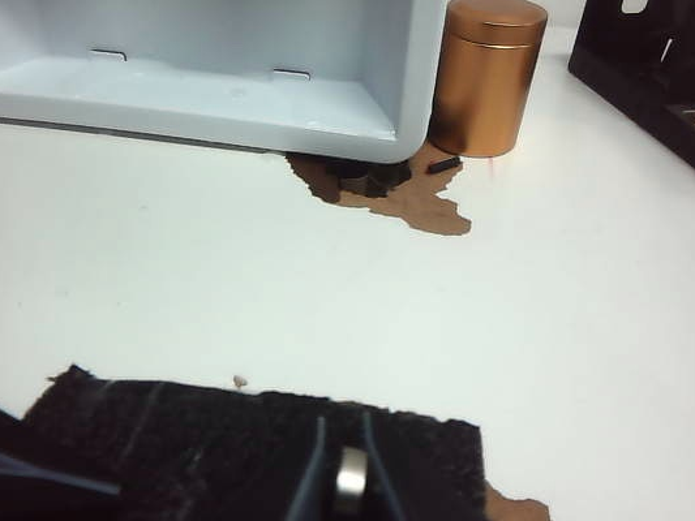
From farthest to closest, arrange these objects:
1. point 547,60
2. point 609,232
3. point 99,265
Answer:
point 547,60 > point 609,232 > point 99,265

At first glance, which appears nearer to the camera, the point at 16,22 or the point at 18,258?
the point at 18,258

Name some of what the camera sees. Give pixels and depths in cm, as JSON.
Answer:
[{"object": "rough black foam sponge", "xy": [170, 448], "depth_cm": 13.1}]

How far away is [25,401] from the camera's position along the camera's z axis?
0.561 ft

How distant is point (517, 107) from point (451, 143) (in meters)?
0.034

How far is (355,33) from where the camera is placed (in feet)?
0.939

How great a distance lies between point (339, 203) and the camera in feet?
0.842

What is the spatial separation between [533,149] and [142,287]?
0.203m

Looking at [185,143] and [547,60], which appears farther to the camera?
[547,60]

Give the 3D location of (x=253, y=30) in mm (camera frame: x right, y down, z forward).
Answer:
(-46, -113, 293)

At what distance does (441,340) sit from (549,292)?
2.00 inches

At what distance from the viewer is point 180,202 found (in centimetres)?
25.2

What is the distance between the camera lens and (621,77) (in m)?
0.334

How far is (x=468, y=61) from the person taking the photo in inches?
10.37

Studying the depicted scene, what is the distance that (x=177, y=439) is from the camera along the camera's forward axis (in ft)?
0.437

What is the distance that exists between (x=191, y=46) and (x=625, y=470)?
267 mm

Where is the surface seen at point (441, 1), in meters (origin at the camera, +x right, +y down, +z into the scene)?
(0.036, -0.099, 0.230)

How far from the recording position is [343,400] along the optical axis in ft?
0.591
